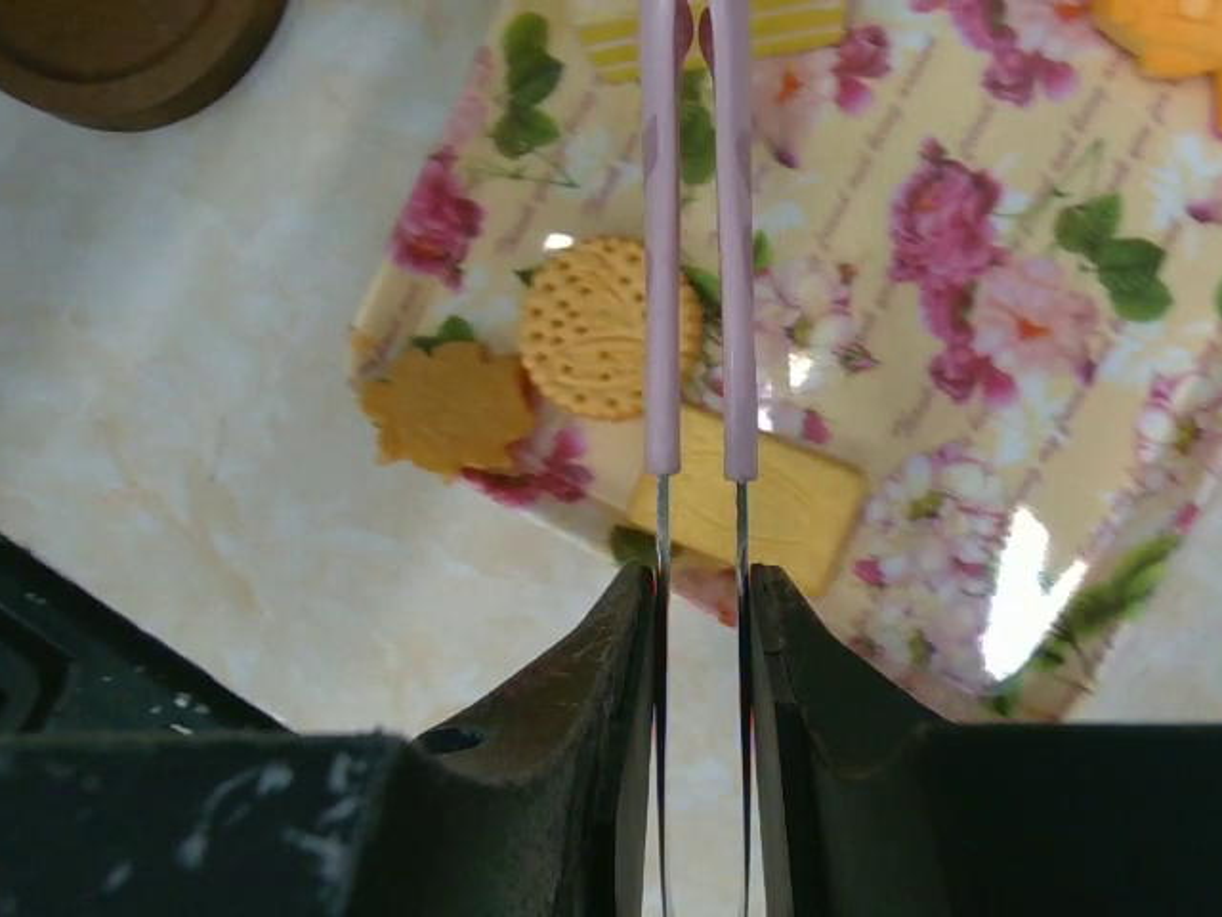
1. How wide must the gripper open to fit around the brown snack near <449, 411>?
about 38 millimeters
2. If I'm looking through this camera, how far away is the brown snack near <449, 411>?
about 209 millimeters
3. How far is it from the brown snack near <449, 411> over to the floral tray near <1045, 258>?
about 157 millimeters
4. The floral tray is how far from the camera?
about 211 millimeters
